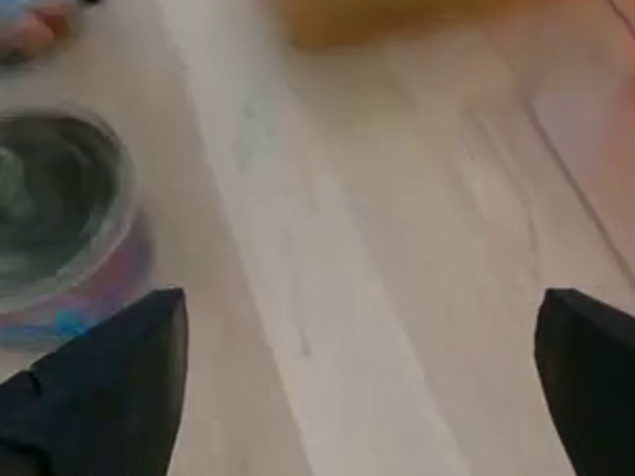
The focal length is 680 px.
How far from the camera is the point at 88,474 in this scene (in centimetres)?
6.9

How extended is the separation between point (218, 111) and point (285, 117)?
0.098ft

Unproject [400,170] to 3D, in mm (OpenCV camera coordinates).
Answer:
(33, -27, 272)

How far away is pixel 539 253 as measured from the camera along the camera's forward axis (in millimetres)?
250

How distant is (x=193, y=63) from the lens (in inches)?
12.15

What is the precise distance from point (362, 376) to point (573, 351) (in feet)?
0.455

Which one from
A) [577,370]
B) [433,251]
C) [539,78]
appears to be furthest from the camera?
[539,78]

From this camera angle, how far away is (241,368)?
0.232 metres

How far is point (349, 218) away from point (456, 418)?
0.083 m

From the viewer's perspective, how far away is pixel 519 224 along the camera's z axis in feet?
0.842

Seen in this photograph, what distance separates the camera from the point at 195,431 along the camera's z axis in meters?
0.221

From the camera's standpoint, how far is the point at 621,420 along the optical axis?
3.33 inches

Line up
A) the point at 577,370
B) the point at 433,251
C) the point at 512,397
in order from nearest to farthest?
the point at 577,370 → the point at 512,397 → the point at 433,251

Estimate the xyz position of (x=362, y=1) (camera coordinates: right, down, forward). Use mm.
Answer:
(19, -101, 283)

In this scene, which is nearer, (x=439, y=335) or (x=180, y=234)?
(x=439, y=335)

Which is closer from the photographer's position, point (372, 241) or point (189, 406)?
point (189, 406)

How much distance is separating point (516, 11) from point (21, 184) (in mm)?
232

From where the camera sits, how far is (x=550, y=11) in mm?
315

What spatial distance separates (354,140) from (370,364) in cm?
9.6

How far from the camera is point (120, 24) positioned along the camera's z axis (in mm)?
325

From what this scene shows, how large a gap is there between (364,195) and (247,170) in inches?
1.93

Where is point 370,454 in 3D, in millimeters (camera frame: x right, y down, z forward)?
(16, 67, 216)
